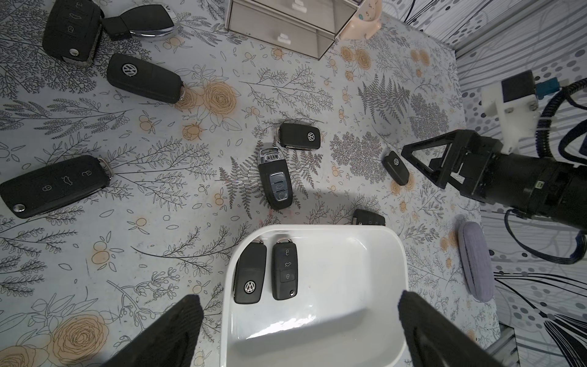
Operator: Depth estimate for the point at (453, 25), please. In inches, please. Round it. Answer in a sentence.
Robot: In camera coordinates, the point at (453, 25) has a depth of 22 inches.
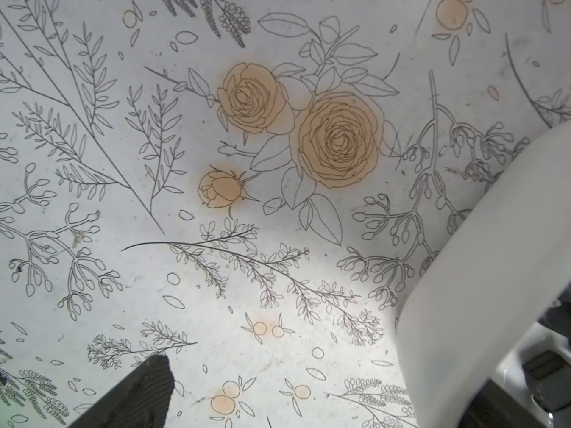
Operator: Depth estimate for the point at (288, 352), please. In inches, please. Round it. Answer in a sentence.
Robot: In camera coordinates, the point at (288, 352) has a depth of 6 inches.
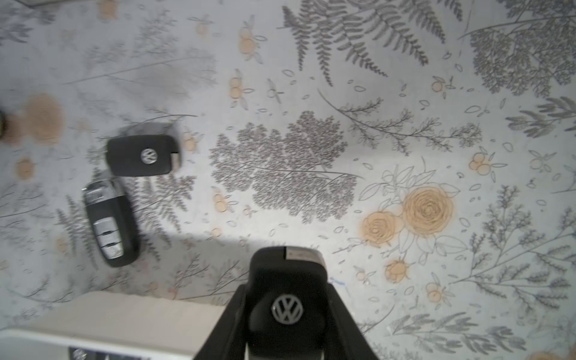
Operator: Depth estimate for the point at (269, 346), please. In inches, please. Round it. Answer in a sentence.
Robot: In camera coordinates, the point at (269, 346) has a depth of 3 inches.
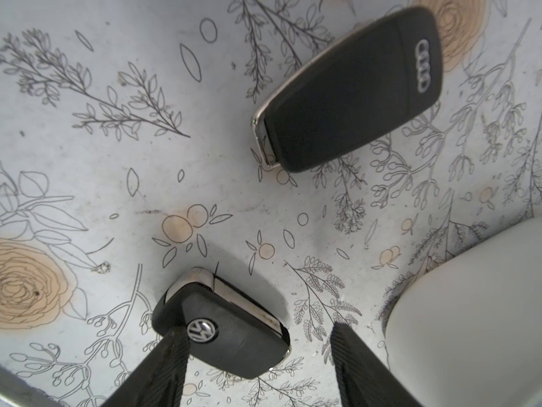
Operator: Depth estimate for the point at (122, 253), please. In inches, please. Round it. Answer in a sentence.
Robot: In camera coordinates, the point at (122, 253) has a depth of 4 inches.
